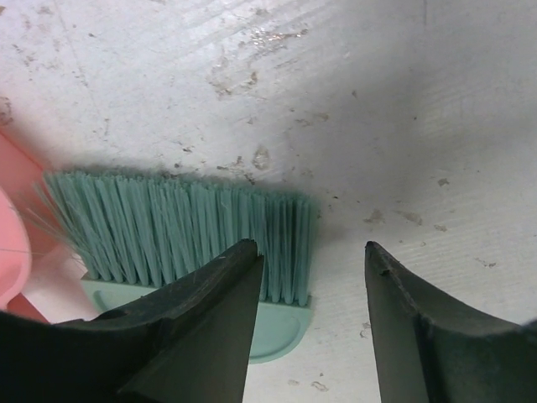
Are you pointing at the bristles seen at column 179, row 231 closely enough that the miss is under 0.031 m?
no
